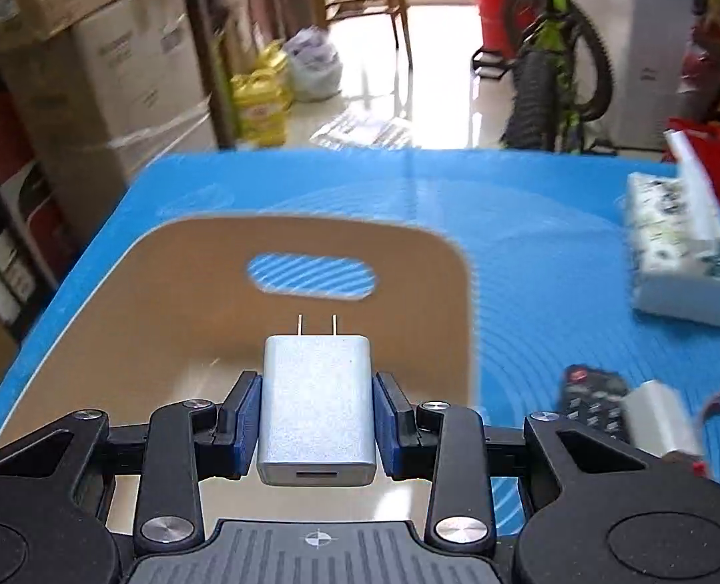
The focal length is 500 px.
Who is nearer to the camera, the spot at pixel 257,50 or the spot at pixel 713,450? Reply in plain English.

It looks like the spot at pixel 713,450 is nearer.

Measure the spot at pixel 270,129 to the spot at pixel 257,50, straight line. Report lengths in centimeters. Round it. Reply in plain English.

My estimate is 36 centimeters.

Compare the spot at pixel 193,89 with the spot at pixel 270,129: which one is closer to the camera? Reply in plain English.

Going with the spot at pixel 193,89.

